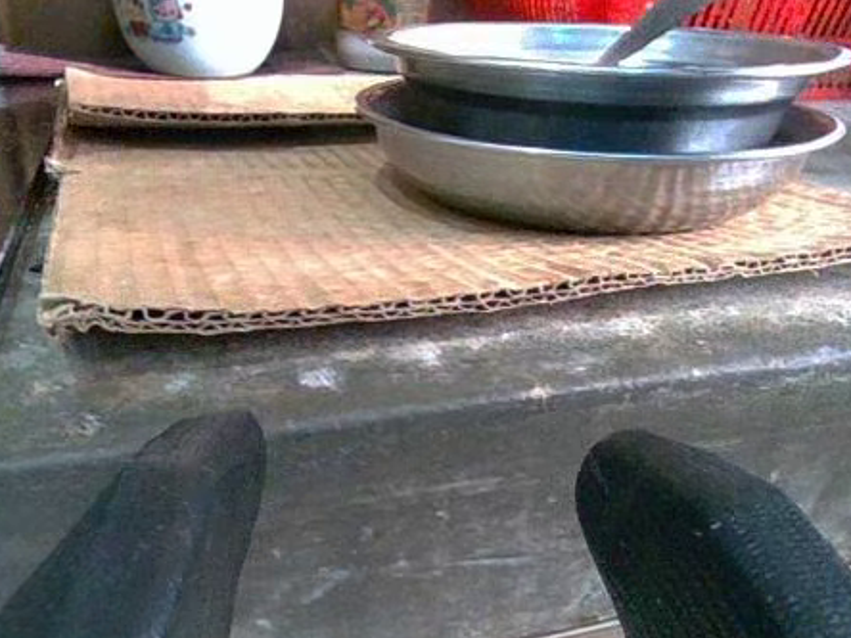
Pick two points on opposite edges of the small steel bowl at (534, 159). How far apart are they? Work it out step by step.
Actual span ≈ 12.4 cm
Opposite edges: (384, 151), (798, 175)
Span in the image = √((798 − 384)² + (175 − 151)²) = 415 px
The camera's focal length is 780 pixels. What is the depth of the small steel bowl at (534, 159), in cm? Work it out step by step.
Distance from the camera = focal length × actual span / span in the image = 780 × 12.4 / 415 = 23.3 cm
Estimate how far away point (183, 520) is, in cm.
7.1
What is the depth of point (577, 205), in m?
0.22
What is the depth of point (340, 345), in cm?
17.8
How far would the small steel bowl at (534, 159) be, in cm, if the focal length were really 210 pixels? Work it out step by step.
Distance from the camera = focal length × actual span / span in the image = 210 × 12.4 / 415 = 6.3 cm
